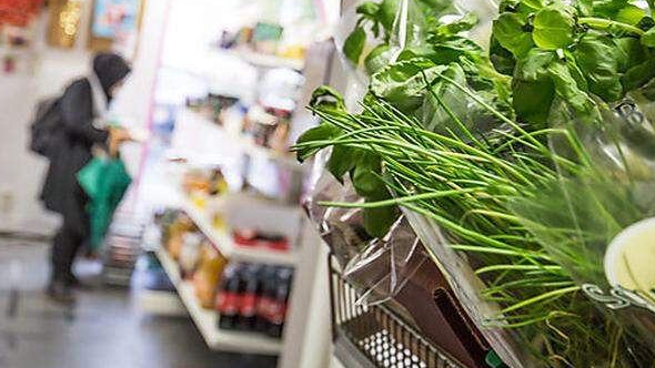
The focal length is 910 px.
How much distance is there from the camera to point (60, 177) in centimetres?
620

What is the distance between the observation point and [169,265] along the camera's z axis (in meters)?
6.11

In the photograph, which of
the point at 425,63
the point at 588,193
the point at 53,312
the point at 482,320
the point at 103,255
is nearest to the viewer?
the point at 588,193

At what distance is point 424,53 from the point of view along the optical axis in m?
0.72

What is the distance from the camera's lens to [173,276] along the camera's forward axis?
230 inches

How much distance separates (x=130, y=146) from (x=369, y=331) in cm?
765

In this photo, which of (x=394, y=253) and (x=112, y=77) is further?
(x=112, y=77)

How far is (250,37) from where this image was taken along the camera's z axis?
542cm

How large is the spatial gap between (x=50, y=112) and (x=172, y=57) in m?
2.30

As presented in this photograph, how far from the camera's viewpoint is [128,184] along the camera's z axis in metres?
6.46

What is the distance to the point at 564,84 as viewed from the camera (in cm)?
54

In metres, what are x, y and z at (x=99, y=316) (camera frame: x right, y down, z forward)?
(-1.44, 0.83, 5.85)

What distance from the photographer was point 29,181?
807 cm

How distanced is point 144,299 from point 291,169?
1776 mm

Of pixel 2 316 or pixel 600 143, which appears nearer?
pixel 600 143

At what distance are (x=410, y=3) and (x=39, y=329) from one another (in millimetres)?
4913

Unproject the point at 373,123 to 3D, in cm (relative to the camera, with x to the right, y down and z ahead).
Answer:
(3, -4, 67)

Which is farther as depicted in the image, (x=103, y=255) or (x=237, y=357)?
(x=103, y=255)

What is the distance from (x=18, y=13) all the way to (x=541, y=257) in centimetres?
792

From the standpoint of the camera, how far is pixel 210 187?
586cm

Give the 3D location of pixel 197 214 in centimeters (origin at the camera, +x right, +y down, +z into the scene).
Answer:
(-76, 18, 540)

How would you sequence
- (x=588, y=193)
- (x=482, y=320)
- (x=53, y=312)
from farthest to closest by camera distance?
(x=53, y=312) > (x=482, y=320) > (x=588, y=193)

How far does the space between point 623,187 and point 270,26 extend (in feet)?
16.1
